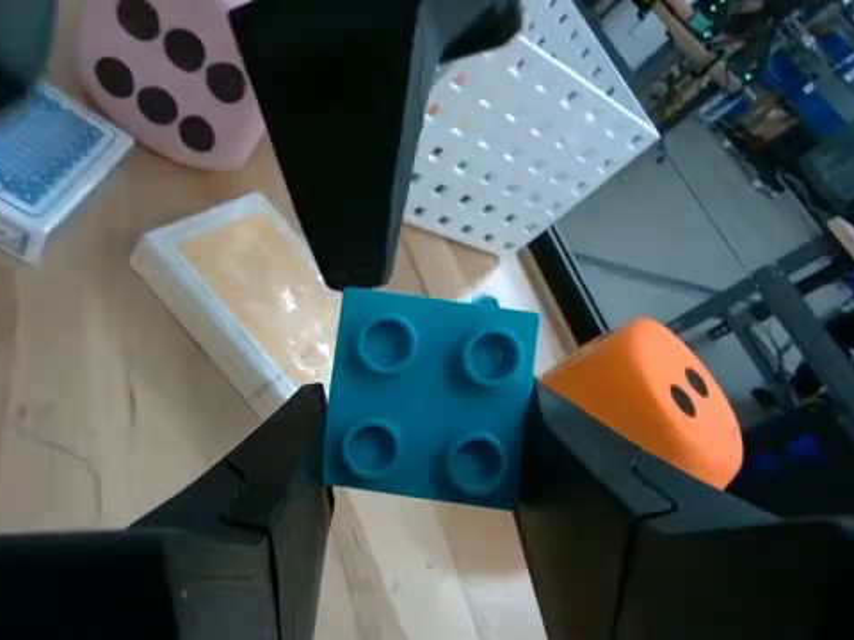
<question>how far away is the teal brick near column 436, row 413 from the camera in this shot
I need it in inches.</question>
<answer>3.6</answer>
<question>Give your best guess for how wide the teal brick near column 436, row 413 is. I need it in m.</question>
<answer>0.031</answer>
